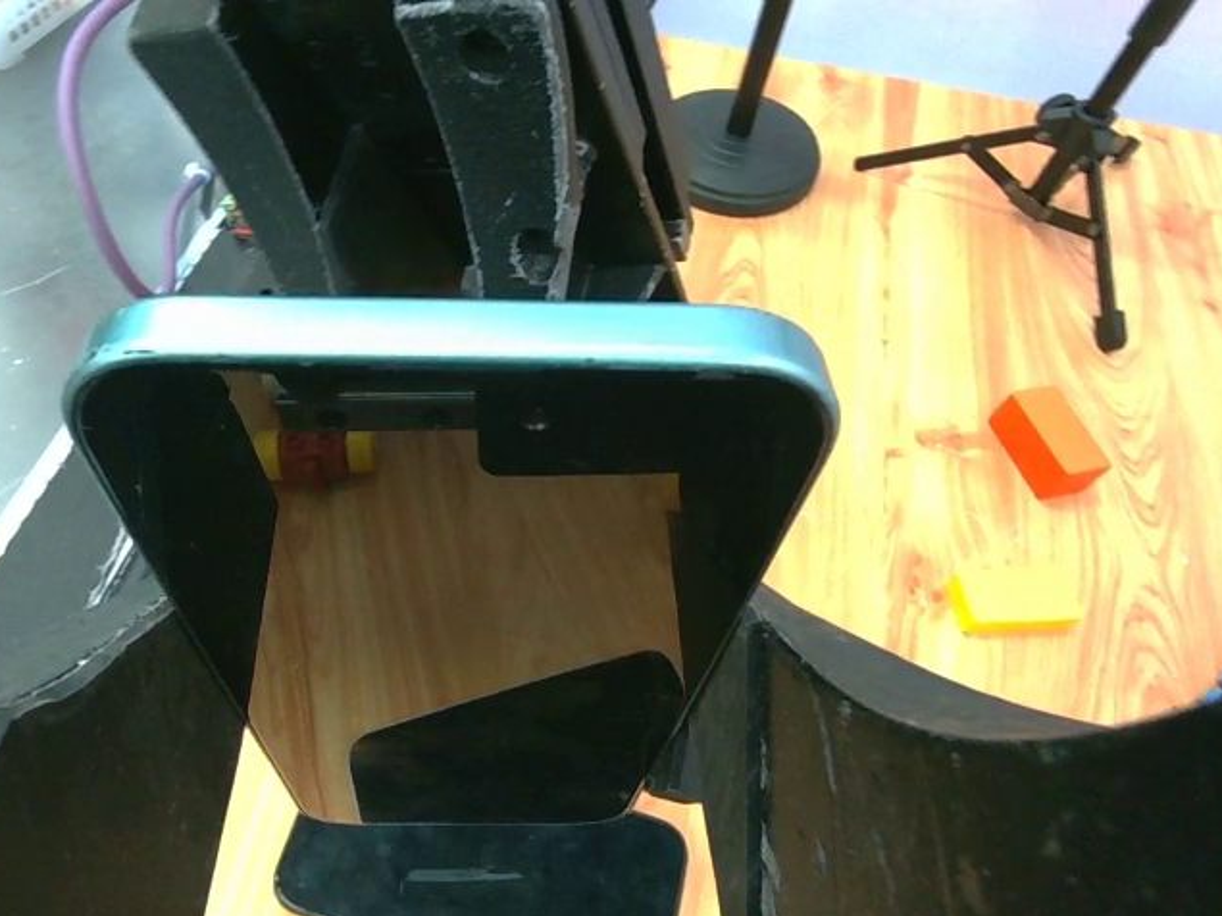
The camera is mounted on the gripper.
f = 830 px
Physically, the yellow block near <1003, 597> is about 56 millimetres in length.
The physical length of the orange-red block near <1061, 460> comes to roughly 54 millimetres.
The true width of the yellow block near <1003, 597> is 28 millimetres.
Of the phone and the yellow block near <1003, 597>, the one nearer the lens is the phone.
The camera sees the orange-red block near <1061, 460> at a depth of 391 millimetres.
